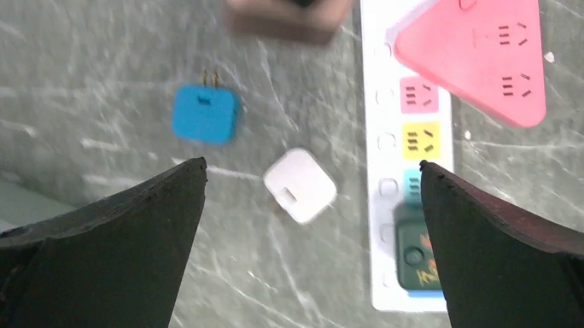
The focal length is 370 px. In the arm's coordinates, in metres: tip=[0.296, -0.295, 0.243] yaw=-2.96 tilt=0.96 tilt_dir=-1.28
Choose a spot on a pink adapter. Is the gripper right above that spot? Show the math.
Pink adapter: at (470, 45)
Where the gripper would land: (355, 157)
Offset right in the picture ≈ 0.099 m
Offset up in the picture ≈ 0.094 m
Picture right, in the arm's axes = (cos(yaw), sin(yaw)) = (cos(-2.96), sin(-2.96)) = (-0.984, -0.181)
Picture up, in the arm's axes = (-sin(yaw), cos(yaw)) = (0.181, -0.984)
Move = offset right × picture right + offset up × picture up = 0.099 × (-0.984, -0.181) + 0.094 × (0.181, -0.984) = (-0.080, -0.110) m
New position = tip + move = (0.296, -0.295) + (-0.080, -0.110) = (0.216, -0.405) m
Length of the move = √((-0.080)² + (-0.110)²) = 0.136 m
Lined up (within 0.02 m)? 0.136 ≥ 0.02, so no
